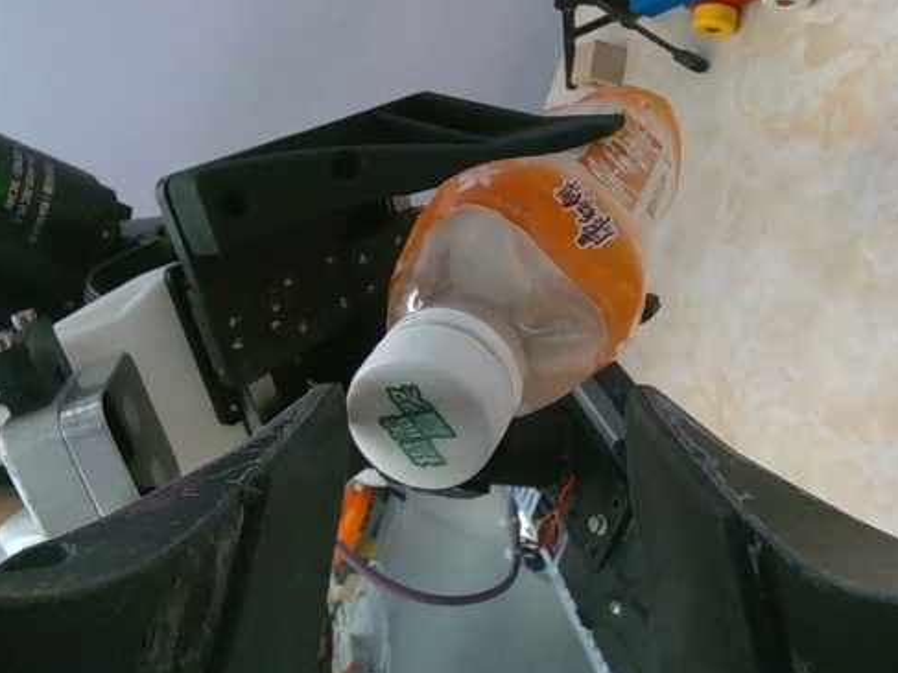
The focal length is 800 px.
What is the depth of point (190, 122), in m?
0.714
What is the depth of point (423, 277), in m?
0.179
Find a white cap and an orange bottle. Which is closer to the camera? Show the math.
White cap: pixel (441, 380), depth ≈ 14.1 cm
Orange bottle: pixel (517, 288), depth ≈ 17.3 cm
Depths: 14.1 < 17.3
Closer to the camera: white cap
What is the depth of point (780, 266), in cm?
43.9
